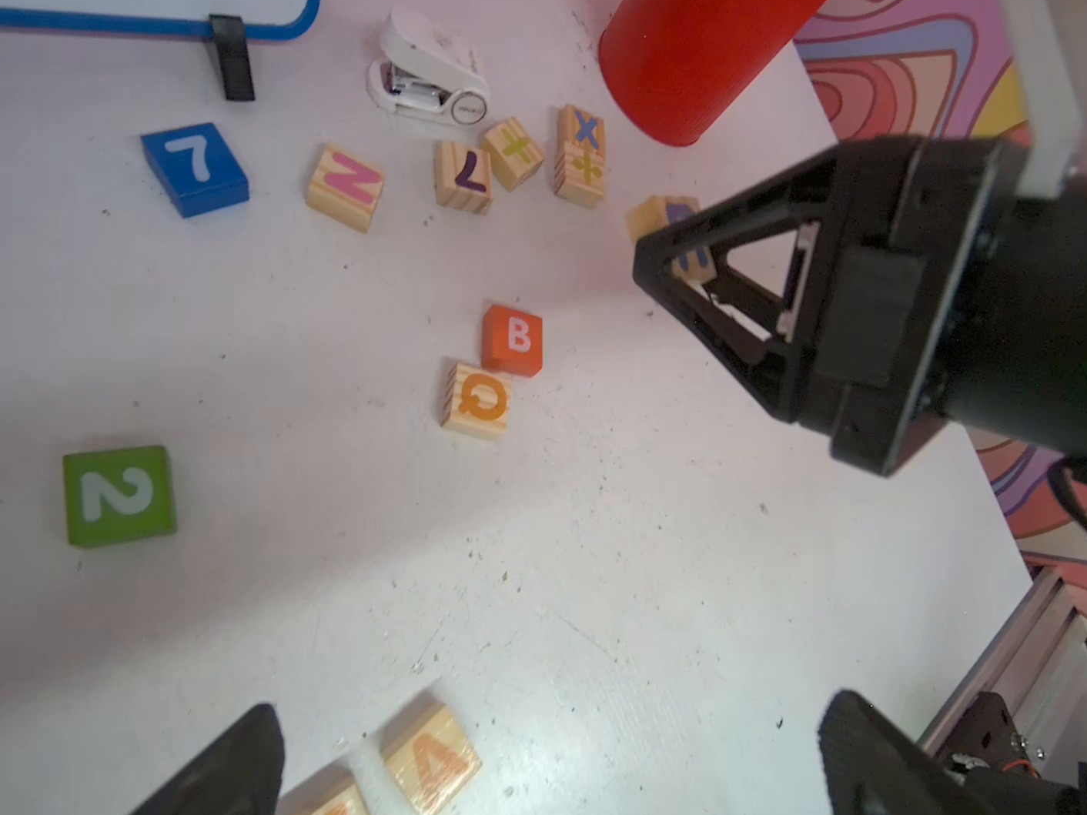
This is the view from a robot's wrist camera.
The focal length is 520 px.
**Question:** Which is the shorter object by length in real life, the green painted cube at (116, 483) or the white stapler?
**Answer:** the green painted cube

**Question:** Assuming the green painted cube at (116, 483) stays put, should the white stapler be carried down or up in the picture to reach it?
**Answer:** down

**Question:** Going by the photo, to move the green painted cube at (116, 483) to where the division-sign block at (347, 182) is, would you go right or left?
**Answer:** right

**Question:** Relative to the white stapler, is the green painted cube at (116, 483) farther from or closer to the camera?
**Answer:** closer

